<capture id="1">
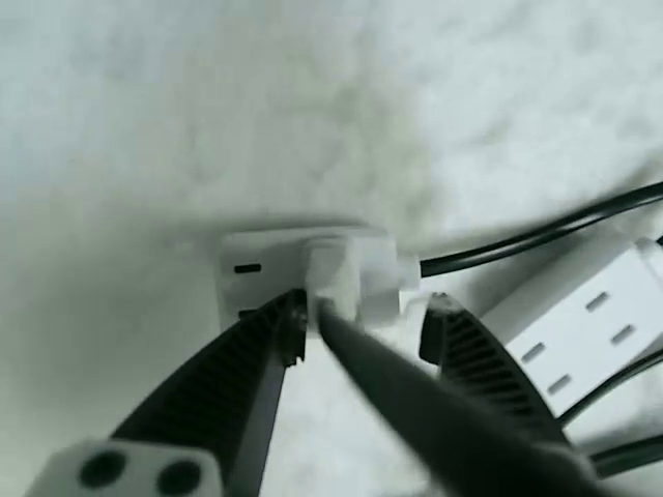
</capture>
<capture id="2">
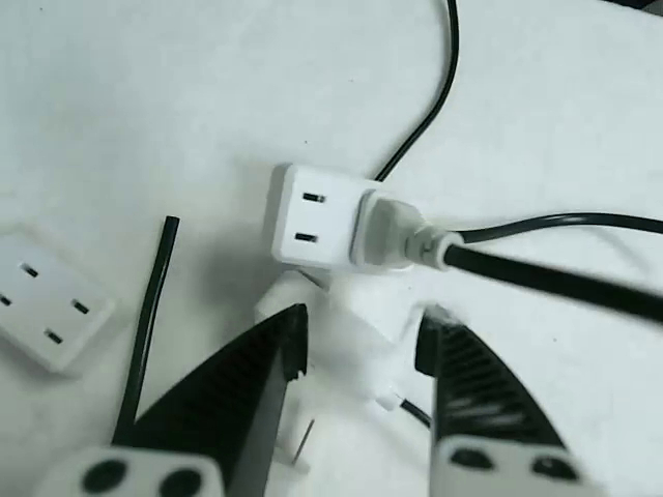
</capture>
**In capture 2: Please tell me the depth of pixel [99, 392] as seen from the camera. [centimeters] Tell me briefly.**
It's roughly 16.8 cm from the lens.

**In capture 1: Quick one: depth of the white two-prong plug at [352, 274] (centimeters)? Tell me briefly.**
About 12.1 cm from the camera.

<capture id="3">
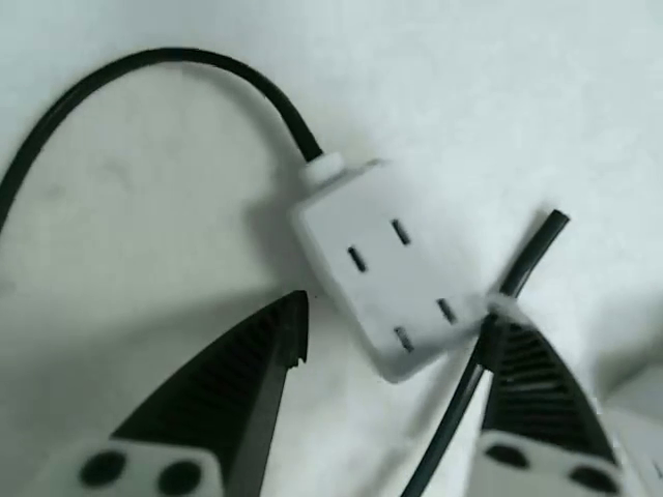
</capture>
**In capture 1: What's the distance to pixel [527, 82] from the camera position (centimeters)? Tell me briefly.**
Maybe 13.7 cm.

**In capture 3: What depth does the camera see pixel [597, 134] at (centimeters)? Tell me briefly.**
Estimated at 14.1 cm.

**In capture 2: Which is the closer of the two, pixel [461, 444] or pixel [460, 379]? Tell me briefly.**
Pretty sure it's pixel [461, 444].

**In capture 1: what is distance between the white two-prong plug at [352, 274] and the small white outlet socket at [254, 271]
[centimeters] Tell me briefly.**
2.9 cm or so.

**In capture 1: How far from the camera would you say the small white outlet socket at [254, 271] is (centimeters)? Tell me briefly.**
Close to 13.1 cm.

